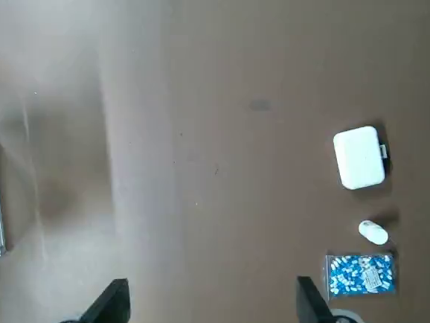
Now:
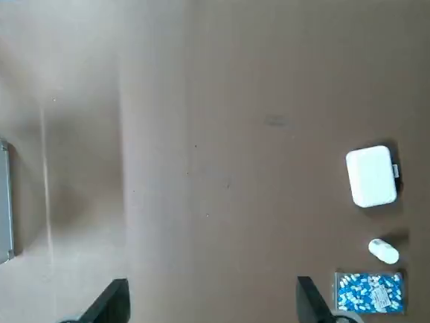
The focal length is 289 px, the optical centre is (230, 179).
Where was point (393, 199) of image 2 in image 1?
[382, 179]
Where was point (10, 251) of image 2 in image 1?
[1, 246]
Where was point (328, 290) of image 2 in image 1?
[319, 274]
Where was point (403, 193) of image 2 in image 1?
[392, 174]
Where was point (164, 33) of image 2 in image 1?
[143, 19]
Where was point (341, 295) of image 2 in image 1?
[333, 277]
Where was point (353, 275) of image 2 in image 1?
[343, 257]
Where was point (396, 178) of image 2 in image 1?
[384, 159]
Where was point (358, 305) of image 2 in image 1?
[349, 286]
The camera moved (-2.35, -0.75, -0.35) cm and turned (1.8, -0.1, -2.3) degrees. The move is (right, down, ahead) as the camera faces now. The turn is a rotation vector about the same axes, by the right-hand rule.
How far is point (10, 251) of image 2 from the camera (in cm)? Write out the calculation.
Match in image 1: (1, 246)
Lens distortion: small
With the camera's turn undone = (1, 246) rotated by (-1.8, 0.1, 2.3) degrees = (-3, 246)
Disparity in x = -3 - 10 = -13 px
Pixels from centre = -3 - 230 = -233 px
Depth = (focal length * move right - pixels from centre * move ahead) / disparity = (289 * (-2.35) - (-233) * (-0.35)) / (-13) = (-679.15 - 81.55) / (-13) = -760.7 / (-13) = 58.5 cm
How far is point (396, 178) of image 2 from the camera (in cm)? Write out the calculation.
Match in image 1: (384, 159)
Lens distortion: small
With the camera's turn undone = (384, 159) rotated by (-1.8, 0.1, 2.3) degrees = (385, 174)
Disparity in x = 385 - 396 = -11 px
Pixels from centre = 385 - 230 = 155 px
Depth = (focal length * move right - pixels from centre * move ahead) / disparity = (289 * (-2.35) - 155 * (-0.35)) / (-11) = (-679.15 - (-54.25)) / (-11) = -624.9 / (-11) = 56.8 cm
